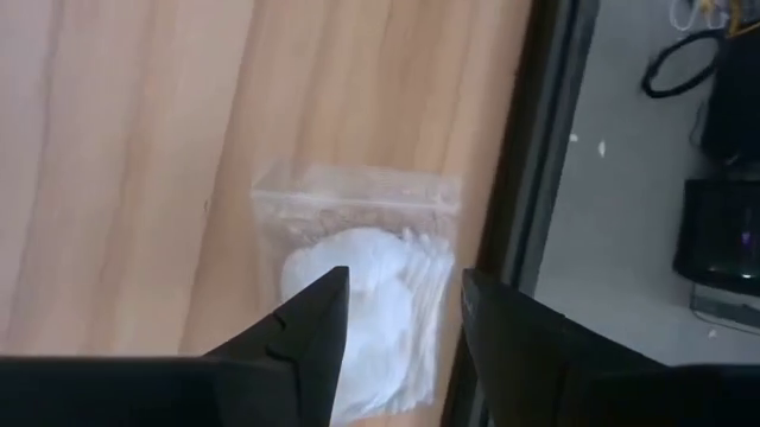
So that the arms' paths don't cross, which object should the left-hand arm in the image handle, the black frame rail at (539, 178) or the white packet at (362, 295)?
the white packet
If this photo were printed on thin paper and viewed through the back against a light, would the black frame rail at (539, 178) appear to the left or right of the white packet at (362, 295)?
left
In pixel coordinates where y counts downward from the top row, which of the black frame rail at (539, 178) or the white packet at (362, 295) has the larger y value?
the white packet
